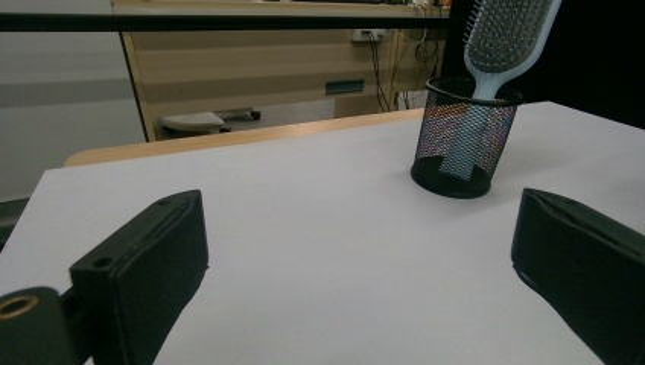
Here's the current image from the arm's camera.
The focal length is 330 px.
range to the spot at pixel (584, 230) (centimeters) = 7.2
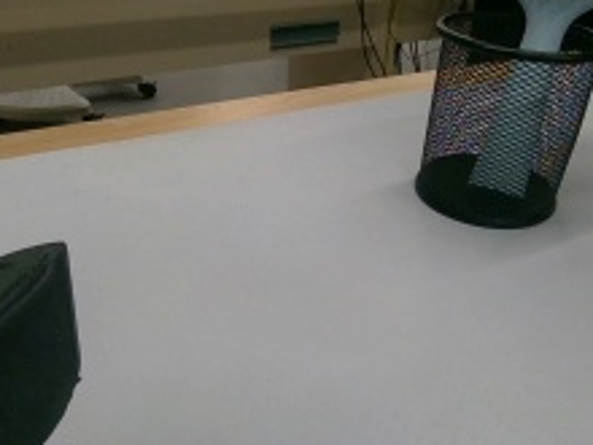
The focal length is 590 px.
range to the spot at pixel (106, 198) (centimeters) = 33.9
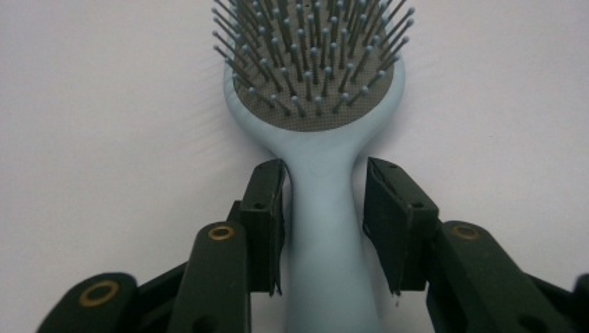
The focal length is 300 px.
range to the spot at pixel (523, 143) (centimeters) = 11.5
